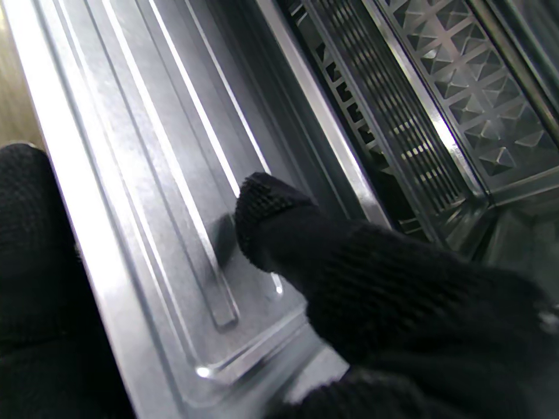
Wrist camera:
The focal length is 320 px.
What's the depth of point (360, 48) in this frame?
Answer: about 10 inches
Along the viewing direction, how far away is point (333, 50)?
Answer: about 10 inches
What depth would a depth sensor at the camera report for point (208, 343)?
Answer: about 4 inches
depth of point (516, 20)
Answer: about 8 inches
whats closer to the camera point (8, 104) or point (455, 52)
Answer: point (8, 104)
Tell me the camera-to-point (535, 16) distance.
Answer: about 8 inches
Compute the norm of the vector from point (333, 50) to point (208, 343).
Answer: about 9 inches
